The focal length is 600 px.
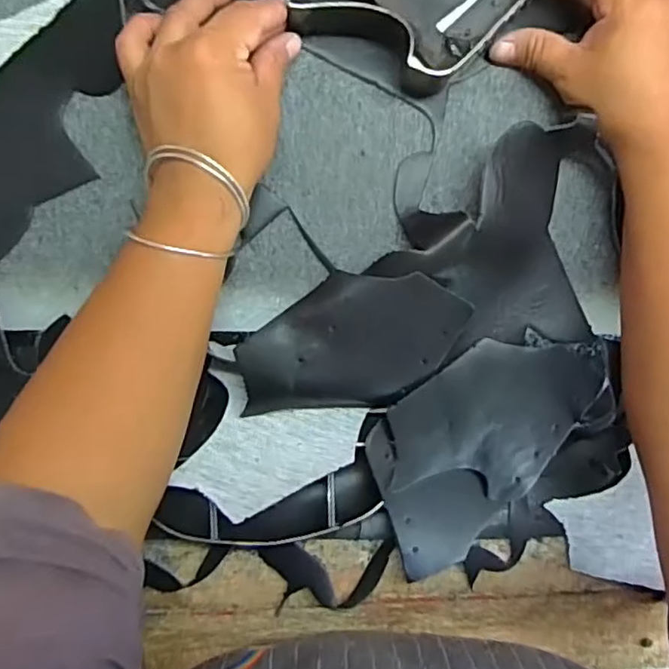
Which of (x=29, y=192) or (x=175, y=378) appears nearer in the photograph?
(x=175, y=378)

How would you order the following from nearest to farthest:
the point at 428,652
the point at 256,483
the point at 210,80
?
the point at 428,652 < the point at 210,80 < the point at 256,483

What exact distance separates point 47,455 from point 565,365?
1.038ft

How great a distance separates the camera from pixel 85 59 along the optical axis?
37.0cm

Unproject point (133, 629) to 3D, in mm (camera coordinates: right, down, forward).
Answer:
(-97, 142, 290)

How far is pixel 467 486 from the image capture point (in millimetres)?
408

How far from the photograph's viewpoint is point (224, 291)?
1.271ft

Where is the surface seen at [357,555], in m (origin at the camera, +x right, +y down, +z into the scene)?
(0.016, 0.154, 0.415)

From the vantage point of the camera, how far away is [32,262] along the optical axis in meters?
0.38

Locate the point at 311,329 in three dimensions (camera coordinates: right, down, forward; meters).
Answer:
(-0.014, -0.003, 0.379)

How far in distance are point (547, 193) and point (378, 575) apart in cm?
28.2

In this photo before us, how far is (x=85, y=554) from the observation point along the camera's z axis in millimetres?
277

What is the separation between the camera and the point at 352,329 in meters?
0.37

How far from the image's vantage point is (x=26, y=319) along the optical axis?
1.247ft

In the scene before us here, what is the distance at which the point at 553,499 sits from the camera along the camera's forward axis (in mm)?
421

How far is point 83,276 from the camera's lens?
382 millimetres

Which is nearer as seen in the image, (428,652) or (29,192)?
(428,652)

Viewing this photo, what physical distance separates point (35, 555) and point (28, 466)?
4.4cm

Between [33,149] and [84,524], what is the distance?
0.23 meters

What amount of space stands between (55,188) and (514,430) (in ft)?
1.10

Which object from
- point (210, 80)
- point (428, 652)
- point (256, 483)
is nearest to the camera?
point (428, 652)

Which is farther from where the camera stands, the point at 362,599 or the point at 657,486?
the point at 362,599

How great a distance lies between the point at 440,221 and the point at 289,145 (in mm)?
109
